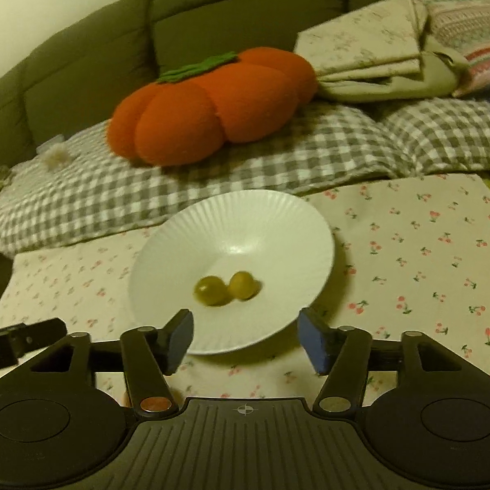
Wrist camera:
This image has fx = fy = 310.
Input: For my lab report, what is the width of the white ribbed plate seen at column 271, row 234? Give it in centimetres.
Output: 20.6
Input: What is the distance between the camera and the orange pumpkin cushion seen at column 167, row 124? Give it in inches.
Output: 14.7
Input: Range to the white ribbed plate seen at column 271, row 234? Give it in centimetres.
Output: 33.7
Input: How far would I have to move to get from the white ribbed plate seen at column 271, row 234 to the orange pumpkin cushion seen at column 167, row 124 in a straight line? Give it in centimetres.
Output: 20.1
